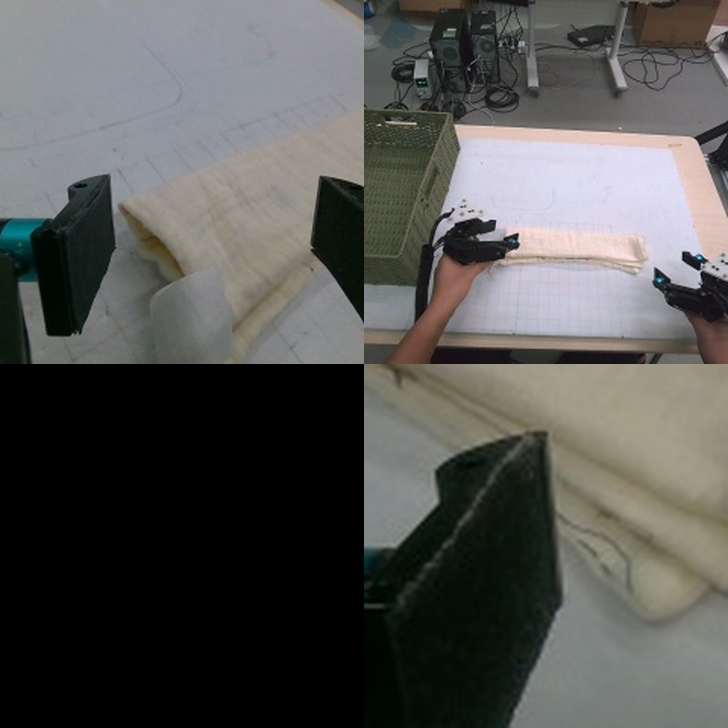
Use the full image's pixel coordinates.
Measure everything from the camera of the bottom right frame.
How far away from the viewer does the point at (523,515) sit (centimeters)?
Its depth is about 9.9 centimeters.

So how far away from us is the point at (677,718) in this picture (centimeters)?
15.6 centimeters.

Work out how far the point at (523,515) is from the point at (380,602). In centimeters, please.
~2.9 centimeters

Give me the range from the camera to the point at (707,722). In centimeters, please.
That's 15.5 centimeters.

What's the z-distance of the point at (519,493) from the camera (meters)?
0.098 meters, roughly.

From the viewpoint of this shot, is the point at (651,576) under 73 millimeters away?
no

